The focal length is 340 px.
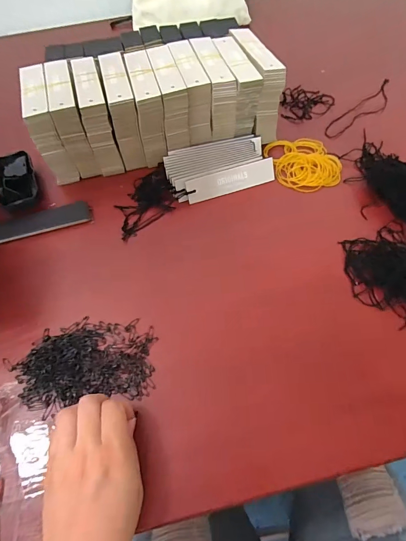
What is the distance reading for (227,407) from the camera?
0.334 m

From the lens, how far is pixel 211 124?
1.570 ft

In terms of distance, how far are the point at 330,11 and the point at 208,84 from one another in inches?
27.09

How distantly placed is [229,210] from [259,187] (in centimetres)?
6.0

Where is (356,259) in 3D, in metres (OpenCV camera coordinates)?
(0.180, -0.013, 0.399)

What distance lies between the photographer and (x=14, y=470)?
0.303 m

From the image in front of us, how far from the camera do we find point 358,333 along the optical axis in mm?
354

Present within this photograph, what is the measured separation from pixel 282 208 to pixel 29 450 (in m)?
0.394

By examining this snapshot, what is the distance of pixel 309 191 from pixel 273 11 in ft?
2.419

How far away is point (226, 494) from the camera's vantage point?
28.9 cm

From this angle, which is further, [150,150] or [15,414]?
[150,150]

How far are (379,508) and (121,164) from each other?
0.589 m

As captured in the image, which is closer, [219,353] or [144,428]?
[144,428]

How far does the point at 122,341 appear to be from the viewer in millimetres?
364

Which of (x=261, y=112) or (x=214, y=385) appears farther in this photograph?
(x=261, y=112)

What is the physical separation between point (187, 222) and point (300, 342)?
8.18 inches

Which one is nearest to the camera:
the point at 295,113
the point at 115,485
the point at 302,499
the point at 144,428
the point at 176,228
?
the point at 115,485

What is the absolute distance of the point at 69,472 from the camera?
256 millimetres

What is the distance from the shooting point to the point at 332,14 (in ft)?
2.877

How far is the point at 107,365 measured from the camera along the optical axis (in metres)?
0.347

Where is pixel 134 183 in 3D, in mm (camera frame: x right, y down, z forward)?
(-98, -126, 489)

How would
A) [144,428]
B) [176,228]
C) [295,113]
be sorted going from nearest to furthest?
1. [144,428]
2. [176,228]
3. [295,113]

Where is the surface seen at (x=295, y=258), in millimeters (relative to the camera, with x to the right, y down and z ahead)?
(114, -15, 420)
